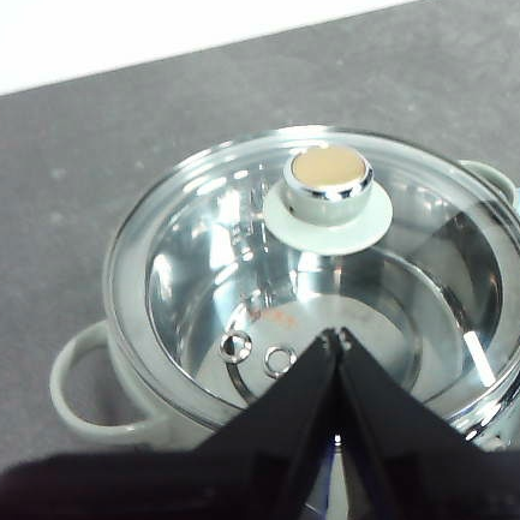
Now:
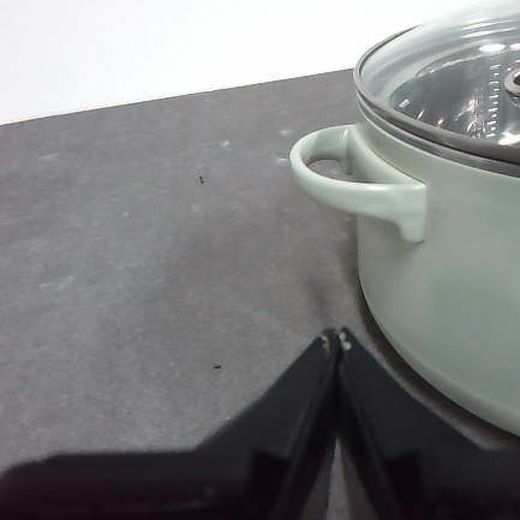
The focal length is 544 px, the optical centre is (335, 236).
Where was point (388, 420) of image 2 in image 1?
on the gripper
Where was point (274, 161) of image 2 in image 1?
[48, 220]
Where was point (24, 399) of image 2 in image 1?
out of view
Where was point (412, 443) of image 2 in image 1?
on the gripper
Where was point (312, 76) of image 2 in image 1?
[83, 79]
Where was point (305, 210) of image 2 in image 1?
[88, 290]
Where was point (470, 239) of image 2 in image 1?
hidden
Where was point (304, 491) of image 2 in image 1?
on the gripper
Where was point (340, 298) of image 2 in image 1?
[128, 401]
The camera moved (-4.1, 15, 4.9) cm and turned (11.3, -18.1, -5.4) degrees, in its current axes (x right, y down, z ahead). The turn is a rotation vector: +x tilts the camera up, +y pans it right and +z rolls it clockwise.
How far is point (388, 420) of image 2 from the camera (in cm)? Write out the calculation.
Match in image 1: it moves with the camera, so can't triangulate
Depth ≈ 8.7 cm
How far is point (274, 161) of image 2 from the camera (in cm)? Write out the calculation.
Match in image 1: (48, 220)
Lens distortion: small
With the camera's turn undone = (48, 220) rotated by (-11.3, 18.1, 5.4) degrees = (238, 308)
Disparity in y = 308 - 161 = 147 px
Pixels from centre = 308 - 236 = 72 px
Depth = (focal length × move down - pixels from centre × move ahead) / disparity = (544 × 15 - 72 × 4.9) / 147 = (8160 - 352.8) / 147 = 7807.2 / 147 = 53.1 cm
